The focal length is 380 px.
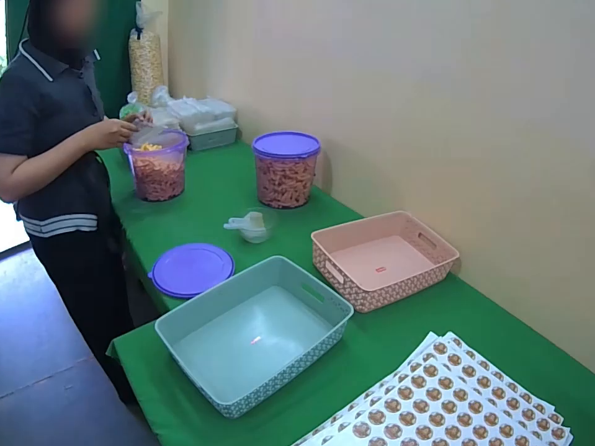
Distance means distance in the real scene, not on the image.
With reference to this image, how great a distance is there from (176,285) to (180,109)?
966 mm

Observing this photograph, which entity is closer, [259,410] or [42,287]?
[259,410]

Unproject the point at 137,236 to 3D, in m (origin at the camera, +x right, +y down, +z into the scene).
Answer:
(-0.448, 0.030, 0.999)

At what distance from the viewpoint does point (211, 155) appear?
60.13 inches

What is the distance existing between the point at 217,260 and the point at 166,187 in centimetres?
39.4

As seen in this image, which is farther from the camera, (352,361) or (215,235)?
(215,235)

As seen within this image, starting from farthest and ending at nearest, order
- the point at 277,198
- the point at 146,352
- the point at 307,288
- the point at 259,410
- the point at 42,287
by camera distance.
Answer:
1. the point at 42,287
2. the point at 277,198
3. the point at 307,288
4. the point at 146,352
5. the point at 259,410

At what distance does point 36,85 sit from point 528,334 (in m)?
1.30

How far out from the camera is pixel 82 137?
79.4 cm

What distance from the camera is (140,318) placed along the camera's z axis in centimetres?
125.7

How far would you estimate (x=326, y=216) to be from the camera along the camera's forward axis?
117.7 centimetres

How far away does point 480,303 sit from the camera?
81.7 cm

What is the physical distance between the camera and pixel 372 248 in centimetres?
104.5

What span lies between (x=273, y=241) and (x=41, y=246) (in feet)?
2.18

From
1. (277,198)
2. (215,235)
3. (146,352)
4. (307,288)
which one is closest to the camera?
(146,352)

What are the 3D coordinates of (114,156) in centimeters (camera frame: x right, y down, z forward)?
(-73.0, -27.6, 138.6)

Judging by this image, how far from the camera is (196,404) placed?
0.58m

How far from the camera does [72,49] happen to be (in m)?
0.75

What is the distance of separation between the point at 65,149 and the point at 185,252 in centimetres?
40.8

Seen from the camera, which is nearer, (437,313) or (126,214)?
(437,313)

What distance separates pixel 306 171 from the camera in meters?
1.14

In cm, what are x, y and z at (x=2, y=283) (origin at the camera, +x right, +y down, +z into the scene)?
(-170.1, 29.1, 168.2)

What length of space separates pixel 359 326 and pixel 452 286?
0.27 metres
